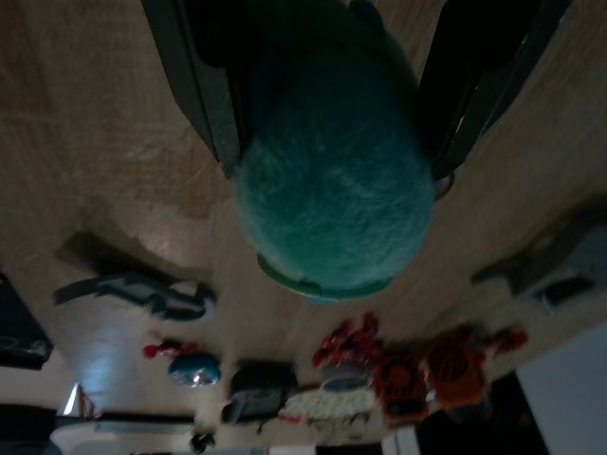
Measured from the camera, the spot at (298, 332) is 497 mm away.
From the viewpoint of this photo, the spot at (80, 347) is 480 mm away.
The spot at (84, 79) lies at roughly 201 mm from the camera.
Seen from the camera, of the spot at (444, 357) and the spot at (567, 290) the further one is the spot at (444, 357).
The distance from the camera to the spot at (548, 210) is 335 mm.
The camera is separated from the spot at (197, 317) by 409 mm.
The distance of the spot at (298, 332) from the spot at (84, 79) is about 382 mm.
